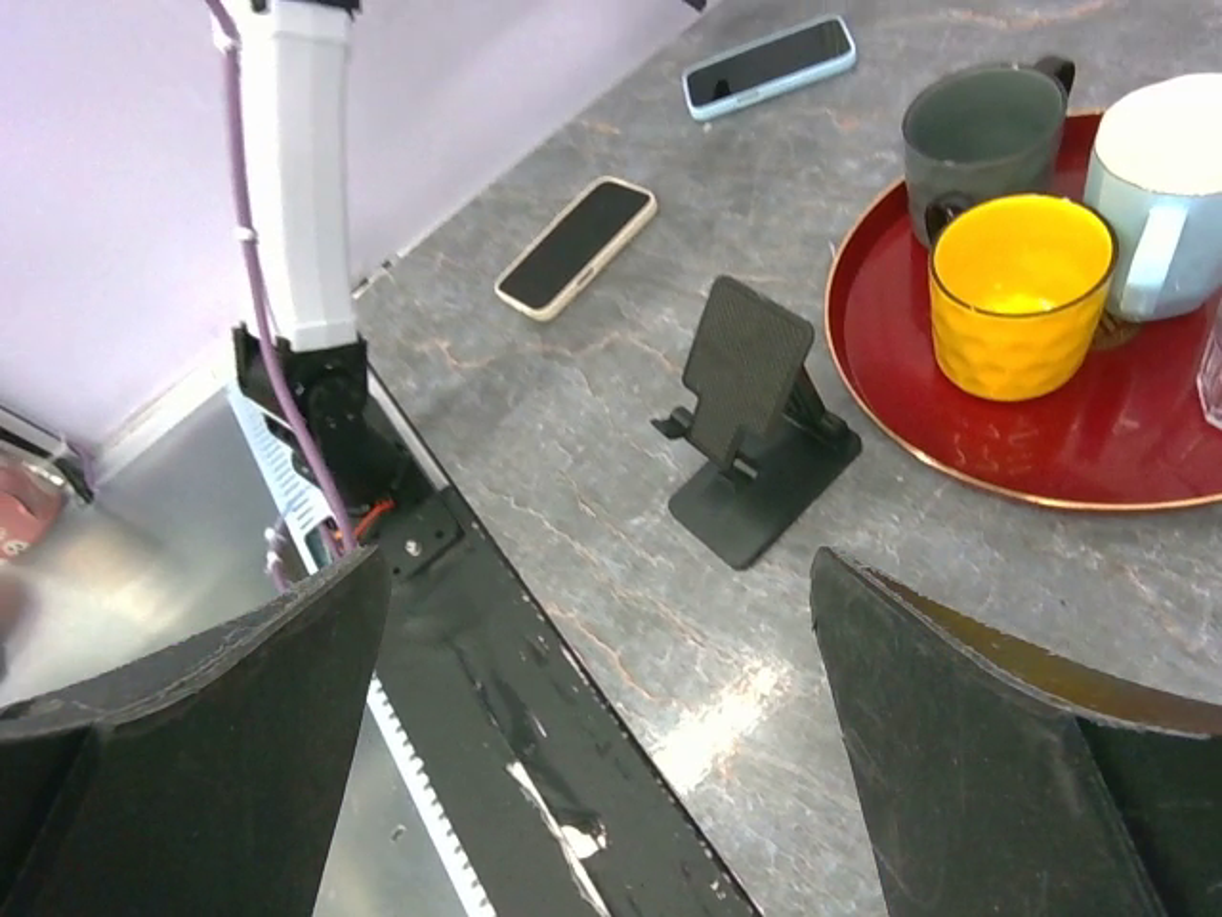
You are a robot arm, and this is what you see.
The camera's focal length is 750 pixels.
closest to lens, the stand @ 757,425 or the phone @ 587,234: the stand
